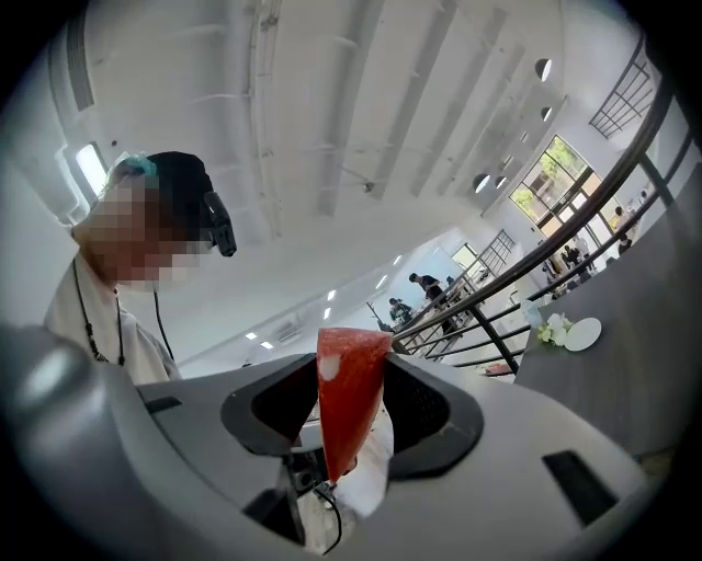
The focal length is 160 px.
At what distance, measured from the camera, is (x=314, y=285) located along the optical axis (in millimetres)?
2539

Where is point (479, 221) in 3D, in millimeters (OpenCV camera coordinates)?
(4873, -2009, 5145)

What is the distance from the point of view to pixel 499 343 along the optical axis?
0.965 metres

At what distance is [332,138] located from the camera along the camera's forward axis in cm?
201.5

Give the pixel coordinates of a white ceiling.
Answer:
(361, 109)

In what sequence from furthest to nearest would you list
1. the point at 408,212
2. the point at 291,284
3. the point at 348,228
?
the point at 408,212, the point at 348,228, the point at 291,284

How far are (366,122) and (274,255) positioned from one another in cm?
265.8

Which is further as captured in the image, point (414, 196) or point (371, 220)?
point (414, 196)

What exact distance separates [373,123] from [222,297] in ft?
11.930

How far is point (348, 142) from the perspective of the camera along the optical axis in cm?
214.8

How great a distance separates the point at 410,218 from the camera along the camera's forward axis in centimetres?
399.9

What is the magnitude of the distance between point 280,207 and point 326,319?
5451mm

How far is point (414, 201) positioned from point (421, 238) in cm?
147.5

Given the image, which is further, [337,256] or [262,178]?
[337,256]

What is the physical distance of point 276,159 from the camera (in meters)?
1.661

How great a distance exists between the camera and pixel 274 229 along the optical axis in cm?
251.1

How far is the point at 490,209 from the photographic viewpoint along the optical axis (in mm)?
5127

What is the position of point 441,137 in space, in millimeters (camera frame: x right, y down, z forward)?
(2166, -3271, 2957)
